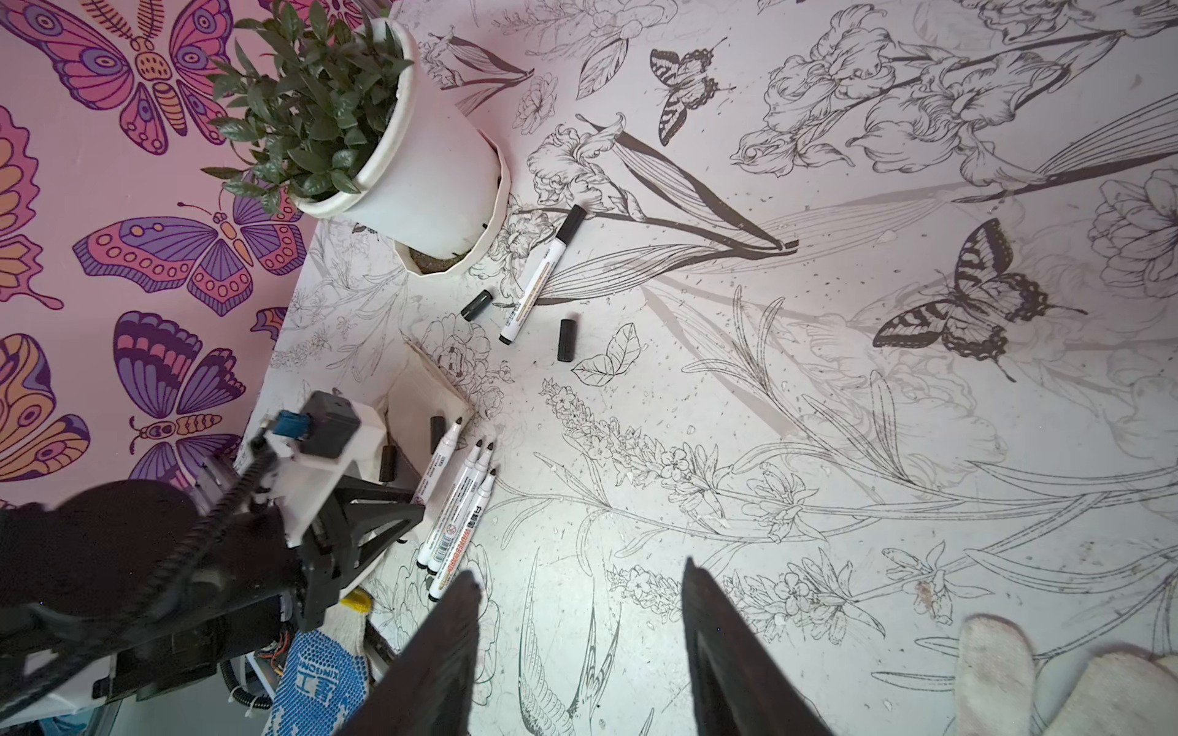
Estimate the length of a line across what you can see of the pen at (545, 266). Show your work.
Real size: about 13.6 cm
Endpoints: (503, 342), (580, 207)
Apparent size = sqrt((580 - 503)^2 + (342 - 207)^2) = 155 px
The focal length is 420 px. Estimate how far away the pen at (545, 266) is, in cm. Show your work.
Depth = focal length * real size / apparent size = 420 * 13.6 / 155 = 36.9 cm
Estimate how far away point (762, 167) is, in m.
0.316
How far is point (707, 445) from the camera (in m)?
0.297
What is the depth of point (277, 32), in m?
0.319
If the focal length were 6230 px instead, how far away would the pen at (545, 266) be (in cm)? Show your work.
Depth = focal length * real size / apparent size = 6230 * 13.6 / 155 = 546.6 cm
